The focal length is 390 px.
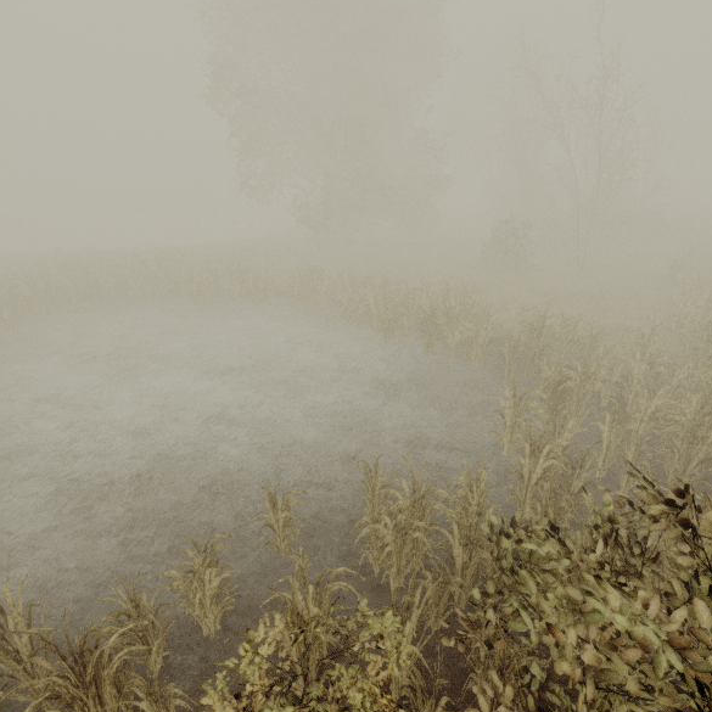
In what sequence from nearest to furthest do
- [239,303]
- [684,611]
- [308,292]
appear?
[684,611] < [308,292] < [239,303]

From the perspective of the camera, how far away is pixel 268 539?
6014 millimetres

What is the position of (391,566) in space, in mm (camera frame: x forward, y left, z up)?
(5636, -516, -3048)

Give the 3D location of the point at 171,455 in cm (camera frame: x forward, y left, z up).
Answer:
(873, 406, -220)

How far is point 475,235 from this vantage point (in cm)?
3297

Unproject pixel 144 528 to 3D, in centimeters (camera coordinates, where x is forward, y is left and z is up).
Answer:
(693, 369, -302)

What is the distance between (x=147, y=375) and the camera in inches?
481

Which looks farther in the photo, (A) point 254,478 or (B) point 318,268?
(B) point 318,268

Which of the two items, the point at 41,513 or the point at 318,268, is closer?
the point at 41,513

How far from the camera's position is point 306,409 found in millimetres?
10275

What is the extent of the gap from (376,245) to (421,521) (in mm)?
26476

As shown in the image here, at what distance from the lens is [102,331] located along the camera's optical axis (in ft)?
51.1

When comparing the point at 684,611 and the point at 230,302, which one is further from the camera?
the point at 230,302

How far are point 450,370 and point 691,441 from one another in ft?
20.2

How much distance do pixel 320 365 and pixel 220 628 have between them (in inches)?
315

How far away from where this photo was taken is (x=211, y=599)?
5024 millimetres

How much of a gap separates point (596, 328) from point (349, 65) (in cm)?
1943

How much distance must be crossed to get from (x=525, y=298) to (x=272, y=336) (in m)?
10.9

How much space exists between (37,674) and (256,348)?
1017 centimetres

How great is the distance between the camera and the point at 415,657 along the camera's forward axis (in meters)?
4.47

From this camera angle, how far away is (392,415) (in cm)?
990

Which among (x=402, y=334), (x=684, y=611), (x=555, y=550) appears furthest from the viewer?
(x=402, y=334)
